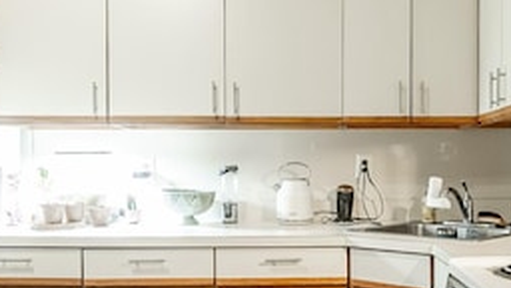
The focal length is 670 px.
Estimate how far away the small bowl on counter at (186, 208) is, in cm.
306.2
